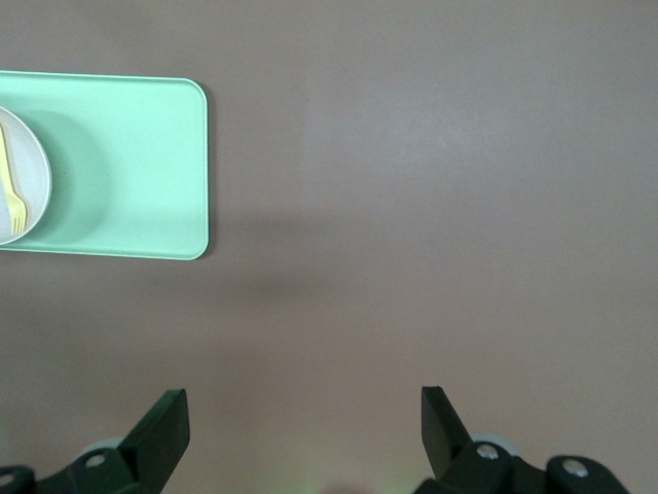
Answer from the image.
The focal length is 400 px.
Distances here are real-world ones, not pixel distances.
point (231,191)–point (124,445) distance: 51.4 cm.
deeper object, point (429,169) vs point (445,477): Point (429,169).
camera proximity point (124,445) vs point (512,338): Point (124,445).
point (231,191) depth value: 60.0 cm.
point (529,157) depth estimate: 57.0 cm.
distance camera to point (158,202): 60.5 cm.
